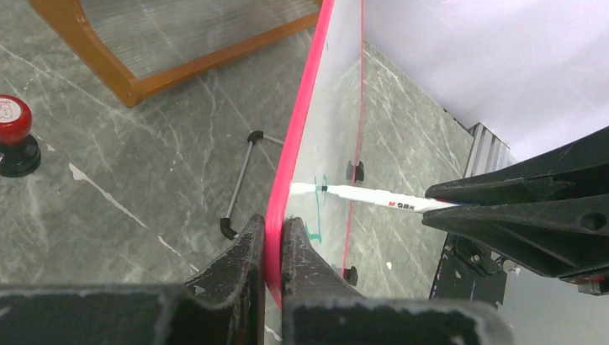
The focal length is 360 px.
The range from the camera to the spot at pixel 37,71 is 15.1 inches.
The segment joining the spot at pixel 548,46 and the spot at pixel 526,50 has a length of 1.3 inches.
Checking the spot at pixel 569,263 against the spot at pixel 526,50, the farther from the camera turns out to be the spot at pixel 526,50.
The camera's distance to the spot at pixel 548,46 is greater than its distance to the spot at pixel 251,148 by 8.0 inches.
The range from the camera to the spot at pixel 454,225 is 8.1 inches.
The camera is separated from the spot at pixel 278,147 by 19.8 inches.
